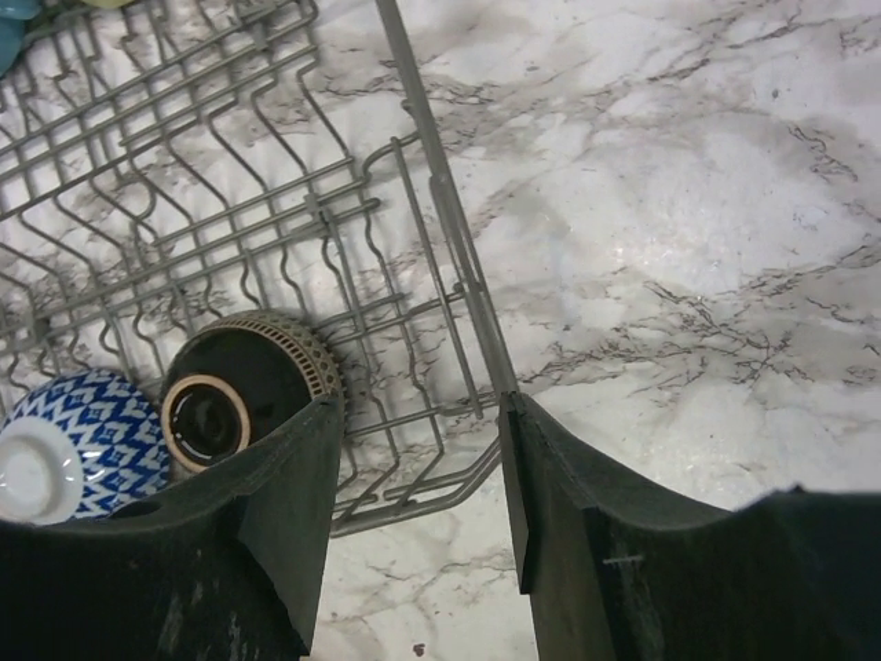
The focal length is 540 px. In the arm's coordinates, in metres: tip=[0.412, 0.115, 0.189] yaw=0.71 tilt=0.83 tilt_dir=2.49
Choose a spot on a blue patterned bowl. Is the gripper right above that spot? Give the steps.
Blue patterned bowl: at (84, 453)
Spot straight below the gripper: (502, 350)
Error right in the image ≈ -0.247 m
Error up in the image ≈ -0.058 m
Image right, in the arm's axes = (cos(yaw), sin(yaw)) = (cos(0.71), sin(0.71)) = (0.758, 0.652)
Image up, in the arm's axes = (-sin(yaw), cos(yaw)) = (-0.652, 0.758)
Move = error right · image right + error up · image up = -0.247 · (0.758, 0.652) + (-0.058) · (-0.652, 0.758) = (-0.149, -0.205) m
Target = tip + move = (0.412, 0.115) + (-0.149, -0.205) = (0.263, -0.090) m
Length of the move = √((-0.149)² + (-0.205)²) = 0.253 m
Lined up (within 0.02 m)? 0.253 ≥ 0.02, so no
